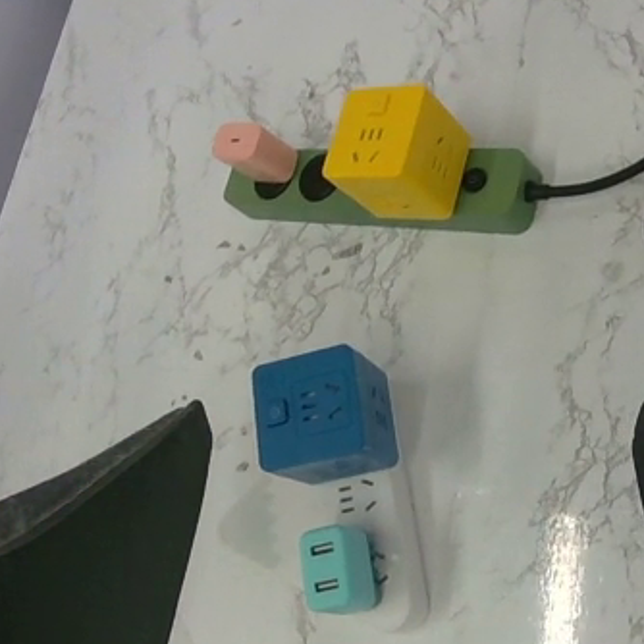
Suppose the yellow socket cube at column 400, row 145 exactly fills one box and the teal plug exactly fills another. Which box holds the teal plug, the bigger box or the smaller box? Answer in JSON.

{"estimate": "the smaller box"}

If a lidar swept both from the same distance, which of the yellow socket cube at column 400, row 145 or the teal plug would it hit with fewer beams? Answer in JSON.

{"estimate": "the teal plug"}

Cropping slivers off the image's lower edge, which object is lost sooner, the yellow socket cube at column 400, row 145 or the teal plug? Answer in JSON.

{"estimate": "the teal plug"}

